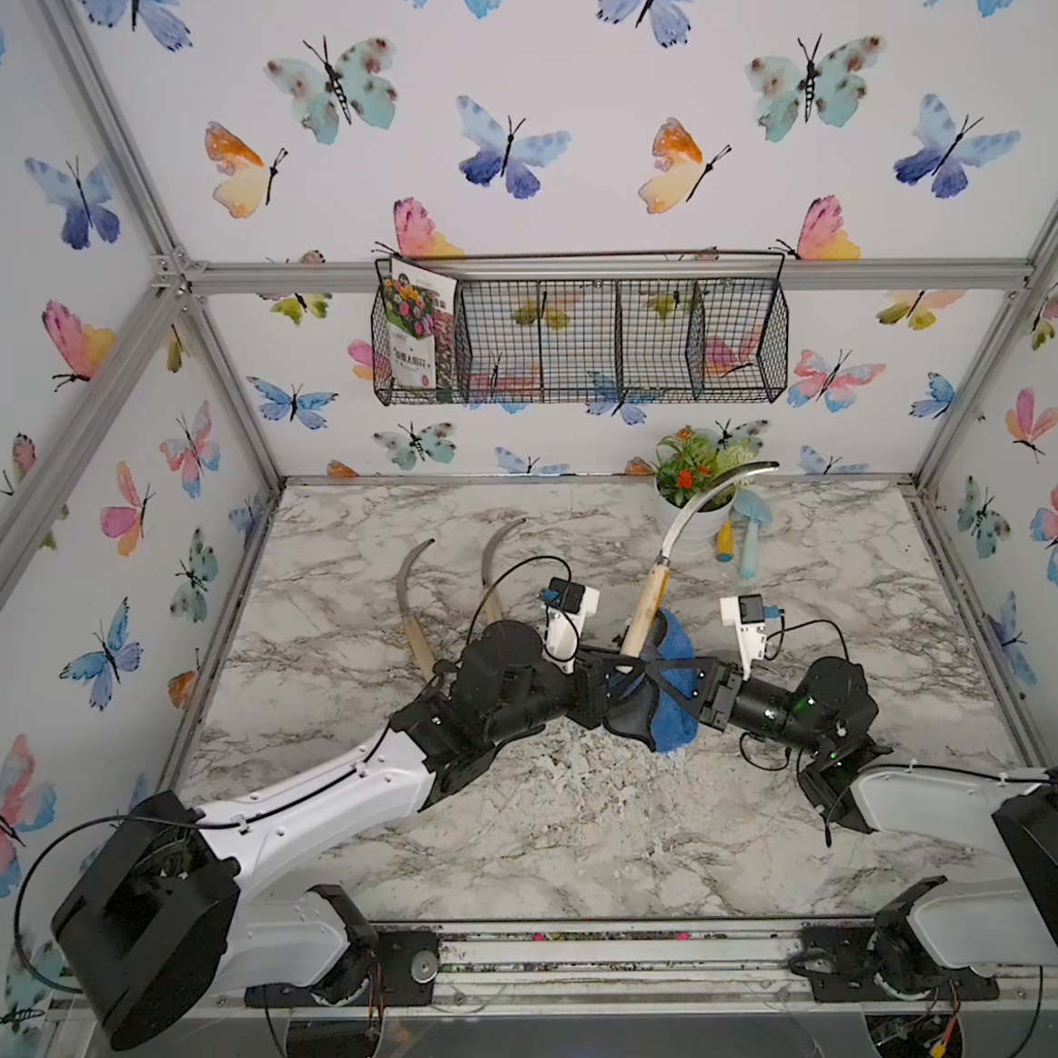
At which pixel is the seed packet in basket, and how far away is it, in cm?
(418, 303), 89.2 cm
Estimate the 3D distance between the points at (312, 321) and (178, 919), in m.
0.847
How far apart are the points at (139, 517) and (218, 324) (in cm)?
31.7
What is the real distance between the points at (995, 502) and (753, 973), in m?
0.796
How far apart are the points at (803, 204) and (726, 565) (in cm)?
52.8
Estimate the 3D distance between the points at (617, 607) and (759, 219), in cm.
56.8
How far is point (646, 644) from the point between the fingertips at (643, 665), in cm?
2.6
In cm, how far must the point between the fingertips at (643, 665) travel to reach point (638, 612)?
6.0
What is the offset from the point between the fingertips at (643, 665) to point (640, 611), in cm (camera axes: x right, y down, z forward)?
-0.4, -6.1, 0.0
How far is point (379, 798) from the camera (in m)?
0.531
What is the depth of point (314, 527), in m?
1.167
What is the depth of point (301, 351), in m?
1.049
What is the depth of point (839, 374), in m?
1.115
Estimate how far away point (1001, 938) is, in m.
0.549
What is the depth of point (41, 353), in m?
0.768
